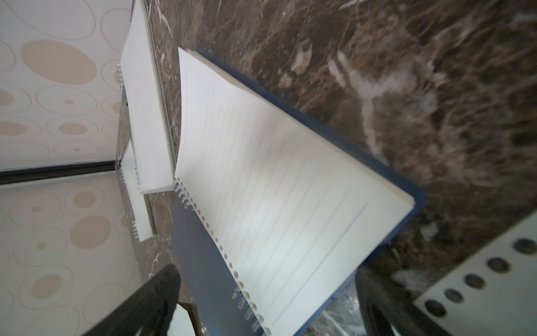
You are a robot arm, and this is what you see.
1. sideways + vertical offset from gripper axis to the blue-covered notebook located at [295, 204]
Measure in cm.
Right 1.7 cm, then up 1.7 cm.
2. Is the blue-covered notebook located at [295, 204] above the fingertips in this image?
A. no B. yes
B. yes
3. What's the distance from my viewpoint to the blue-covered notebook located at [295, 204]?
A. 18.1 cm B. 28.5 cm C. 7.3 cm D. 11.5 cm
D. 11.5 cm
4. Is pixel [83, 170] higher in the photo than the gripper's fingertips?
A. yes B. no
A. yes
